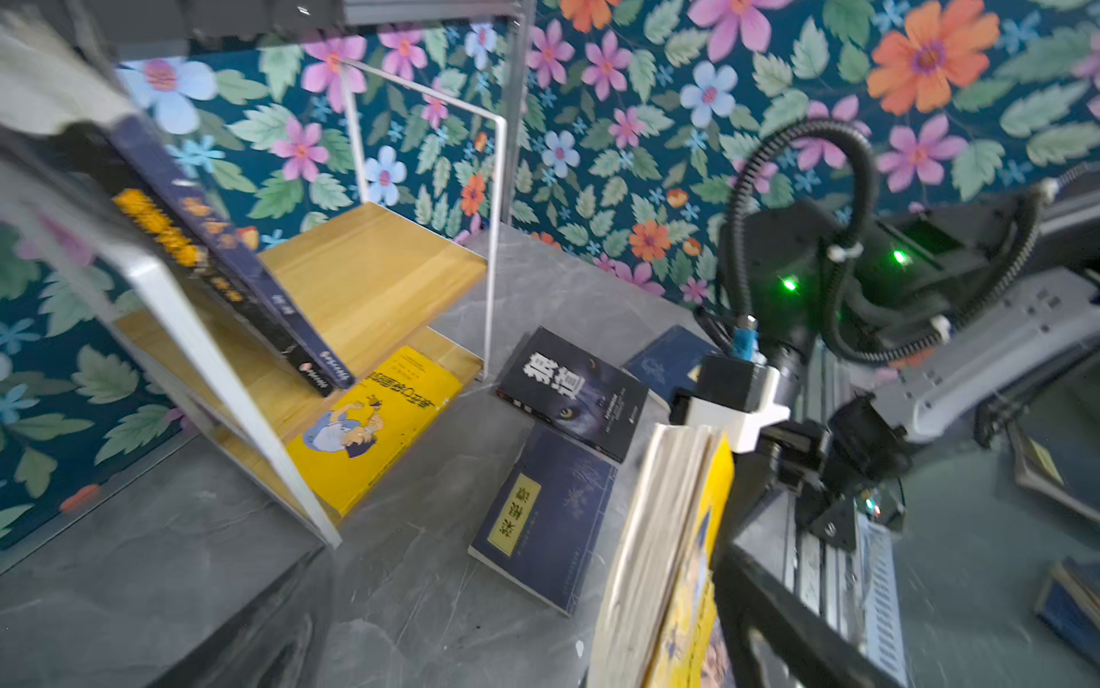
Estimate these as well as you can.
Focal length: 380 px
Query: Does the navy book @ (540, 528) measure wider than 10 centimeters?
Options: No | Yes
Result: Yes
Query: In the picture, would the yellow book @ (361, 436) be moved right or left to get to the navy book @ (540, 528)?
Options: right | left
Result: right
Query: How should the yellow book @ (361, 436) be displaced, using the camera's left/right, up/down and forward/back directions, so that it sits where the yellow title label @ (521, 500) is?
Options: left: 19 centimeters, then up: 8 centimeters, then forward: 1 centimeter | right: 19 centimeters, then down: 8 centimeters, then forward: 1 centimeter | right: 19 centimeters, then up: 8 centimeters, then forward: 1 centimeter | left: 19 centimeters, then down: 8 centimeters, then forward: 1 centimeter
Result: right: 19 centimeters, then down: 8 centimeters, then forward: 1 centimeter
